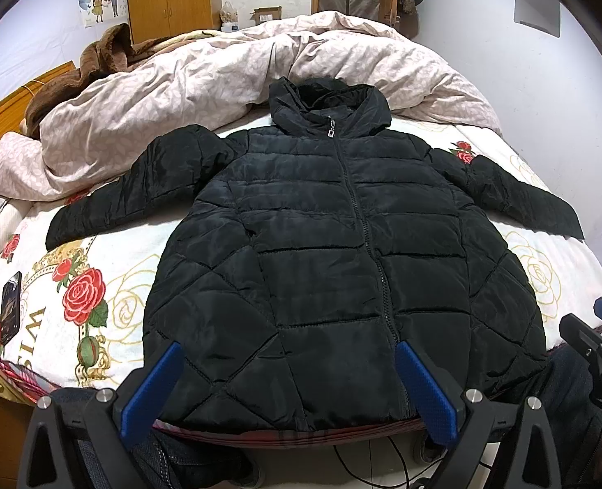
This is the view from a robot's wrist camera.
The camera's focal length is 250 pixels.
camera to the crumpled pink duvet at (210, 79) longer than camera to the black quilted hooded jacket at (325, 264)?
Yes

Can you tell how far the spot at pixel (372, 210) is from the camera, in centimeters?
34.5 cm

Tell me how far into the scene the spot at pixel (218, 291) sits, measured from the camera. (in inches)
9.3 in

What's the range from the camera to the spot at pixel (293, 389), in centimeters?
20.1 cm

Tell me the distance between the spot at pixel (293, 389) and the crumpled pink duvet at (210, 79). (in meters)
0.623 m

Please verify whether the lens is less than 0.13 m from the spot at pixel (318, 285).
No

